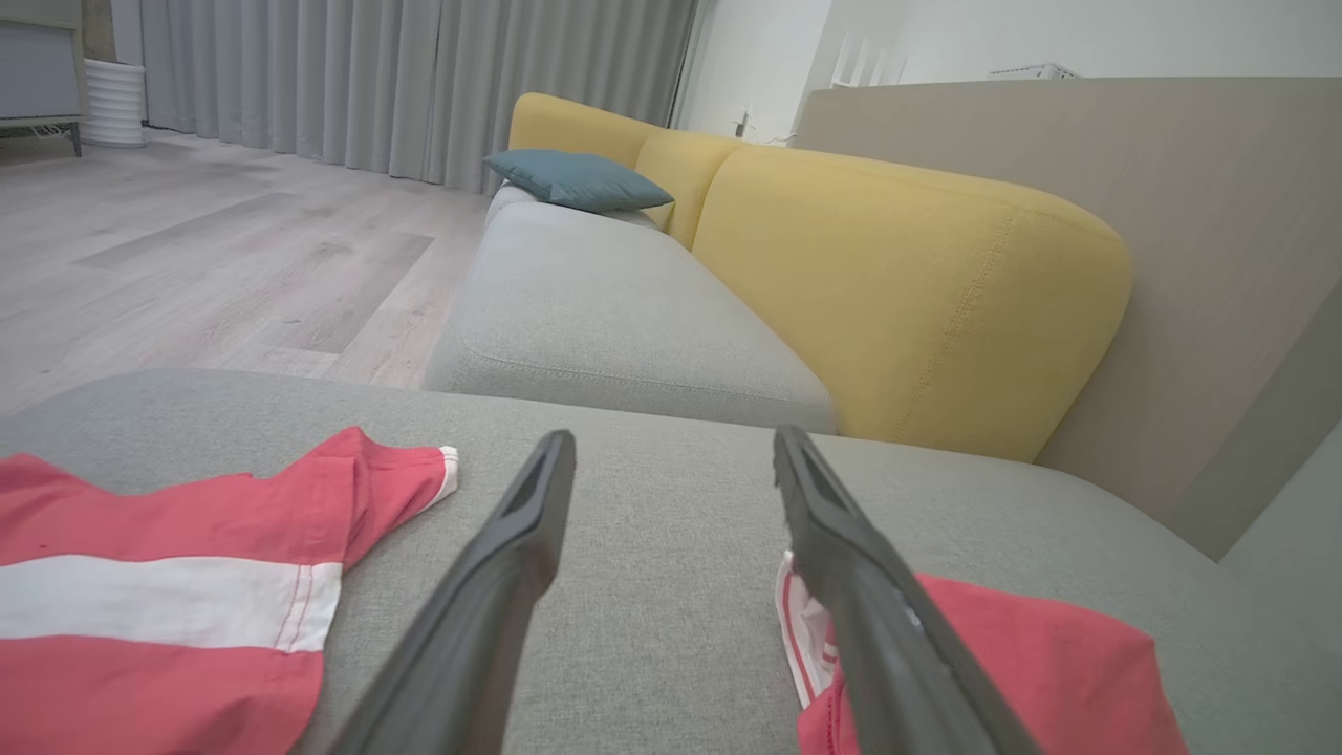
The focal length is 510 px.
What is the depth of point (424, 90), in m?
3.071
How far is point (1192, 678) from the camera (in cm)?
32.4
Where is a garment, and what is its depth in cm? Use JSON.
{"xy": [170, 585], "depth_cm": 18.9}
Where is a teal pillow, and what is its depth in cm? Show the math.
Pixel: (584, 181)
Edge pixels: (484, 161), (673, 199)
Apparent span = sqrt((673 - 484)^2 + (199 - 161)^2) = 193 px
True span ≈ 65.3 cm
Depth = focal length * true span / apparent span = 510 * 65.3 / 193 = 172.6 cm
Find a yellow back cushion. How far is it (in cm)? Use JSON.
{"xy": [938, 281], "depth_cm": 66.4}
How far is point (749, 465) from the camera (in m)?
0.429
